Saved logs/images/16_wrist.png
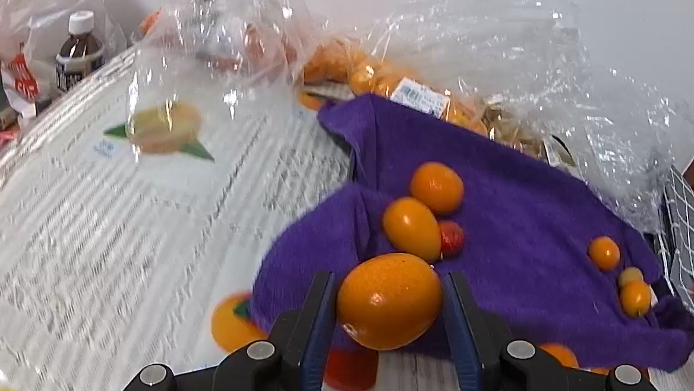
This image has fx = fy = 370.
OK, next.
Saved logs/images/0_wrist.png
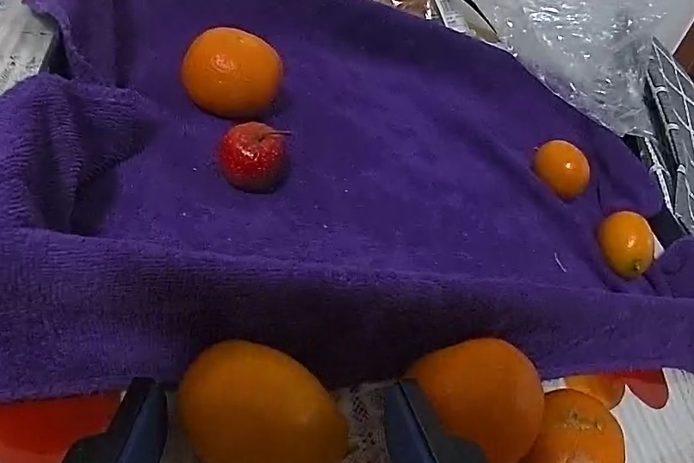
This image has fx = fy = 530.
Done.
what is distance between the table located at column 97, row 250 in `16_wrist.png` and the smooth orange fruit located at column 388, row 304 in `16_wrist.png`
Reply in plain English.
They're about 15.5 cm apart.
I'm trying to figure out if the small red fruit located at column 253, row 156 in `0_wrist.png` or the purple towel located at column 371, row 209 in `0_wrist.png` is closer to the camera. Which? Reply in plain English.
Pretty sure it's the small red fruit.
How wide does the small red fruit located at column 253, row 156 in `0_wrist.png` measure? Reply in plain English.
Best guess: 2.4 cm.
